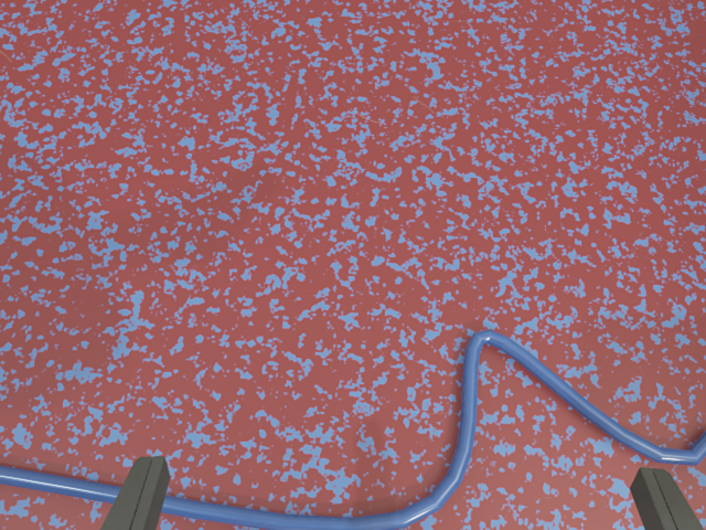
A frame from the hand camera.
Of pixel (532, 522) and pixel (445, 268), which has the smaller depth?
pixel (532, 522)

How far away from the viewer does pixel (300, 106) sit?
27.5 cm

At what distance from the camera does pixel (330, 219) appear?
25.5 cm

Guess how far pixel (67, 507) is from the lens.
20.7 cm

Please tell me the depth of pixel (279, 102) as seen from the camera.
27.6 cm

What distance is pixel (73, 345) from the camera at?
22.8 cm

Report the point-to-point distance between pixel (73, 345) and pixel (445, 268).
14.2 cm

